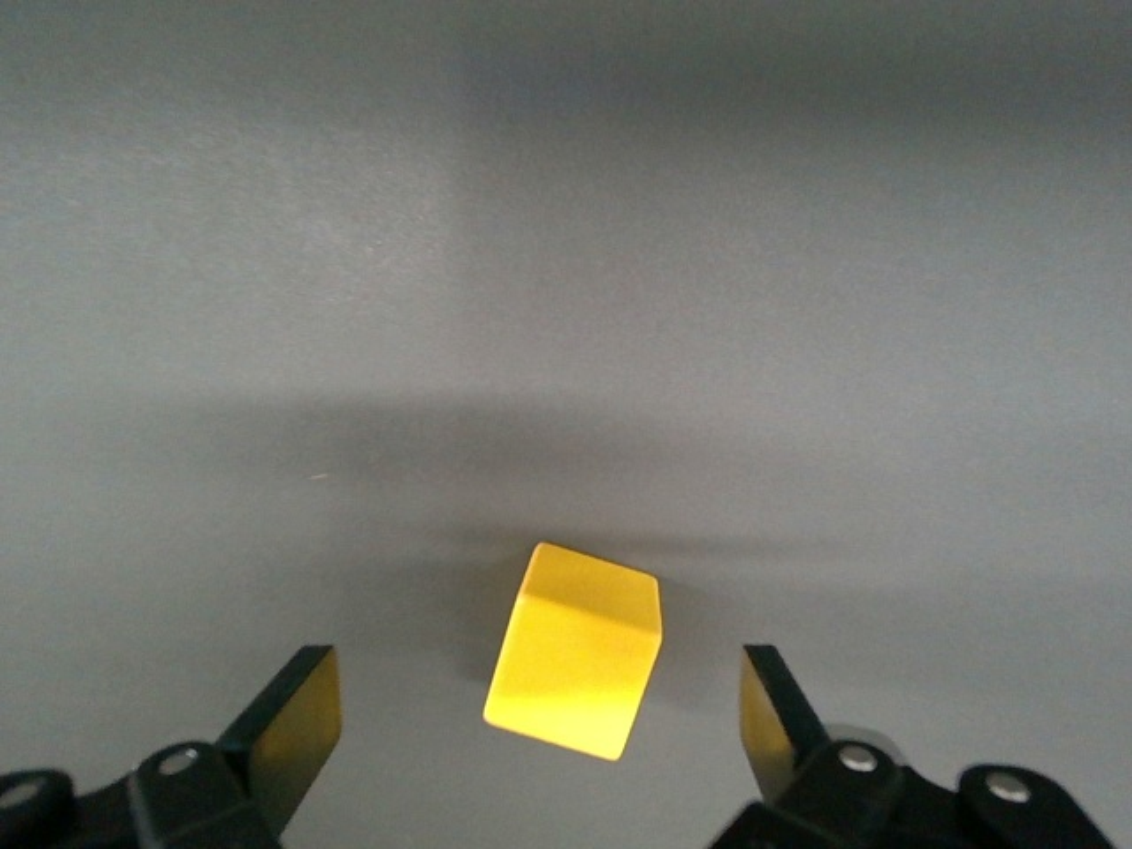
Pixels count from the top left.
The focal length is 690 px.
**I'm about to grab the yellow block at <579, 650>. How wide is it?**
1.9 inches

